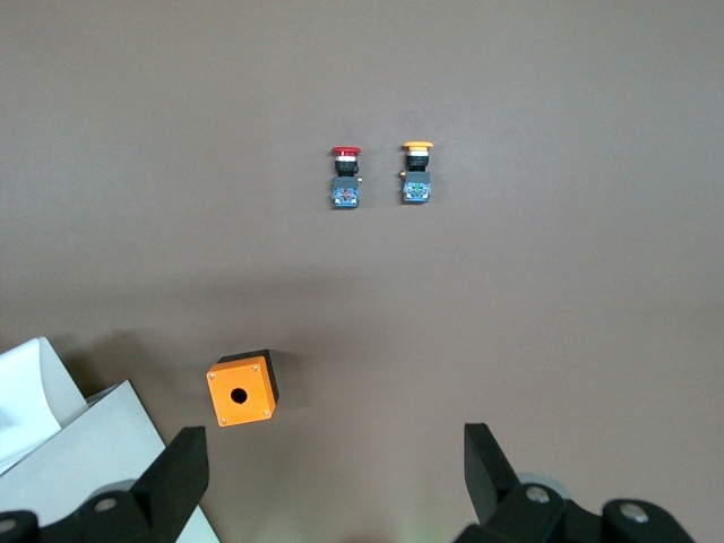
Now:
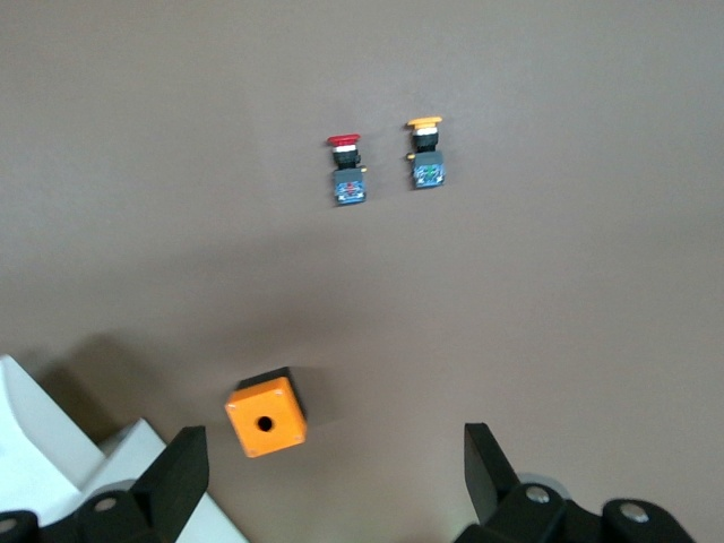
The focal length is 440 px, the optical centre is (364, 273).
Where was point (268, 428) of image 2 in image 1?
[241, 400]
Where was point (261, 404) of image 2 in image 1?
[238, 376]
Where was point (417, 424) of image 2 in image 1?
[380, 421]
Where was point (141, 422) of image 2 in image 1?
[125, 382]
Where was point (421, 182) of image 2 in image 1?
[409, 197]
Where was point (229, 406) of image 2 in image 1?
[209, 375]
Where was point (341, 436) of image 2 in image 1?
[307, 422]
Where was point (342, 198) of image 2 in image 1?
[337, 201]
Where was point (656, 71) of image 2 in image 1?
[624, 130]
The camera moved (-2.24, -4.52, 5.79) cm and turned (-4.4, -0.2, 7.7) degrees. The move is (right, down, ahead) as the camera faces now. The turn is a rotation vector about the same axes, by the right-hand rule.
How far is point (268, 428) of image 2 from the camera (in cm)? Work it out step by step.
Match in image 1: (241, 400)
Lens distortion: small
Corrected for the turn = (241, 400) rotated by (4.4, 0.2, -7.7) degrees = (261, 379)
Shift in y = 379 - 428 = -49 px
Pixels from centre = 379 - 273 = 106 px
Depth = (focal length · move down - pixels from centre · move ahead) / shift = (440 · (-4.52) - 106 · 5.79) / (-49) = (-1988.8 - 613.74) / (-49) = -2602.54 / (-49) = 53.1 cm
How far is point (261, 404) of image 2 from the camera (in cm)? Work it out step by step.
Match in image 1: (238, 376)
Lens distortion: small
Corrected for the turn = (238, 376) rotated by (4.4, 0.2, -7.7) degrees = (254, 356)
Shift in y = 356 - 404 = -48 px
Pixels from centre = 356 - 273 = 83 px
Depth = (focal length · move down - pixels from centre · move ahead) / shift = (440 · (-4.52) - 83 · 5.79) / (-48) = (-1988.8 - 480.57) / (-48) = -2469.37 / (-48) = 51.4 cm
